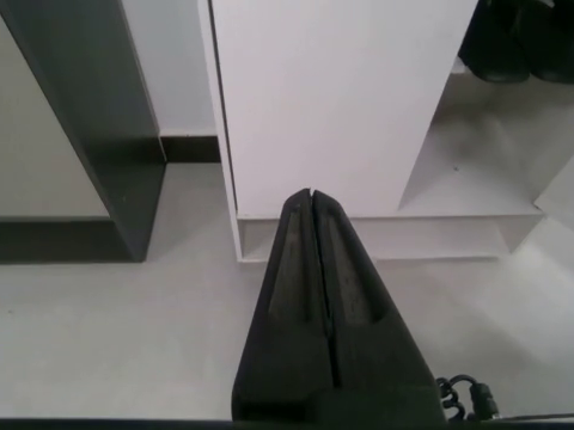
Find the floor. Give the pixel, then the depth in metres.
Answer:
(78,335), 0.598 metres

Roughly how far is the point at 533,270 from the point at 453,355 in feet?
0.758

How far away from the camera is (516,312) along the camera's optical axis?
64.5cm

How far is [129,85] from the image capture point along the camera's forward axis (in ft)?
2.074

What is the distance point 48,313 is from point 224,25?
53.3 centimetres

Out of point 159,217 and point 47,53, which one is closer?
point 47,53

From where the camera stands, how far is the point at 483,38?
0.477 metres

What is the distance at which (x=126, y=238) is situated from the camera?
612mm

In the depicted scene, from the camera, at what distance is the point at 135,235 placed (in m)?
0.647

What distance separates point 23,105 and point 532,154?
2.266ft

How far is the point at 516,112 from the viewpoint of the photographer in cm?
64.6

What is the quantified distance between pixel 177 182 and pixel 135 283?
0.240 m

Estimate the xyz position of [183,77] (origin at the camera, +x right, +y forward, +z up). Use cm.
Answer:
(-18.5, 69.6, 24.6)

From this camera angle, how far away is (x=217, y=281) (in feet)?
2.177

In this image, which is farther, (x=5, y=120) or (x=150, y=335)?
(x=150, y=335)

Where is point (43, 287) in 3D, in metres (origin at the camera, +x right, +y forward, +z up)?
(-0.410, 0.644, -0.122)

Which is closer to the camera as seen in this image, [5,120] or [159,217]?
[5,120]

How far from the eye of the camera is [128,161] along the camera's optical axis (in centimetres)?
62.2
